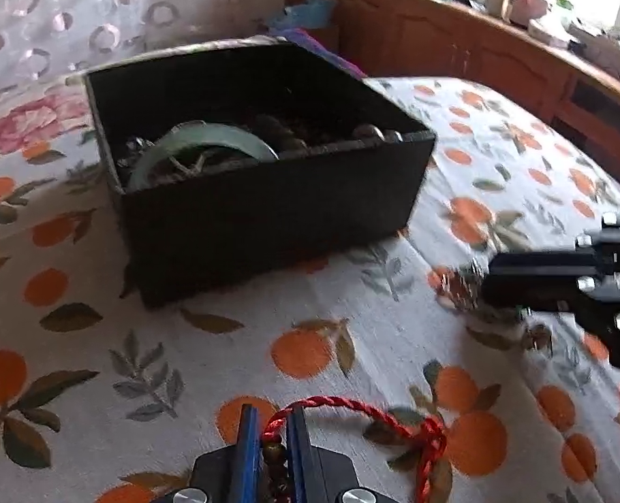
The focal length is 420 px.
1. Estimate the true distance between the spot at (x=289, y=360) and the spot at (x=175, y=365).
About 0.041 m.
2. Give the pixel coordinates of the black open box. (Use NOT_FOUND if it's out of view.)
(x=268, y=205)
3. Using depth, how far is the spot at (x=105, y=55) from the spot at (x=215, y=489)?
About 2.078 m.
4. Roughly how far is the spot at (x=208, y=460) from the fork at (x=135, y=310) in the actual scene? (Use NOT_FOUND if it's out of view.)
NOT_FOUND
